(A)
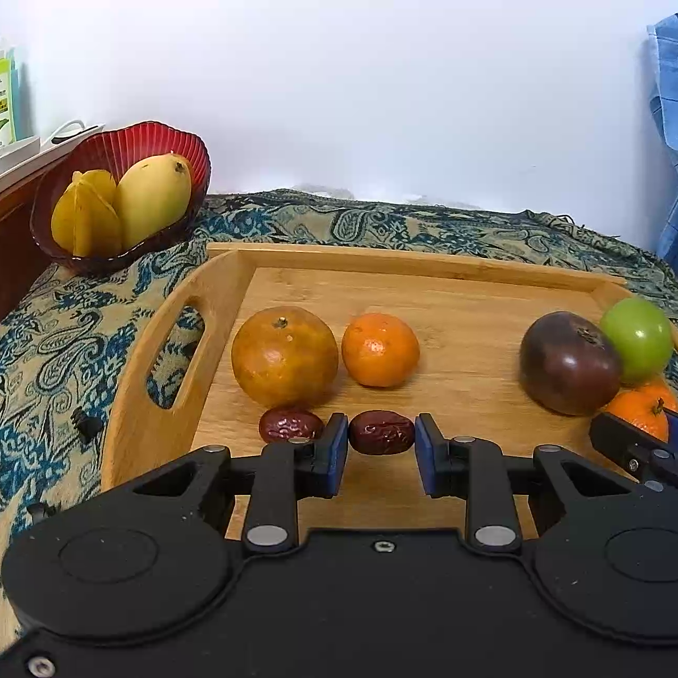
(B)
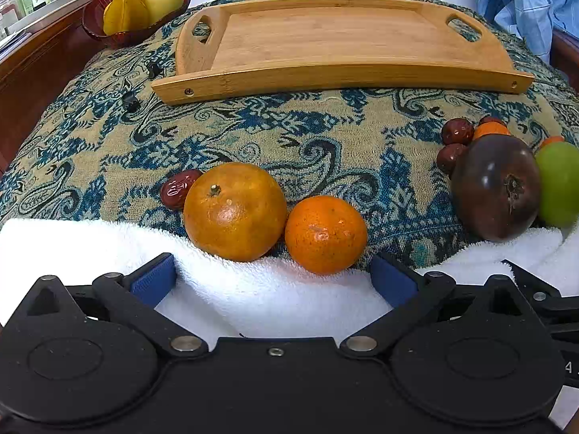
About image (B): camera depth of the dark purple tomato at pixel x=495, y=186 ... 13cm.
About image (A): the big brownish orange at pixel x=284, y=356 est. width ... 5cm.
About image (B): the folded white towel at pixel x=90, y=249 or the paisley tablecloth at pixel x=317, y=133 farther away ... The paisley tablecloth.
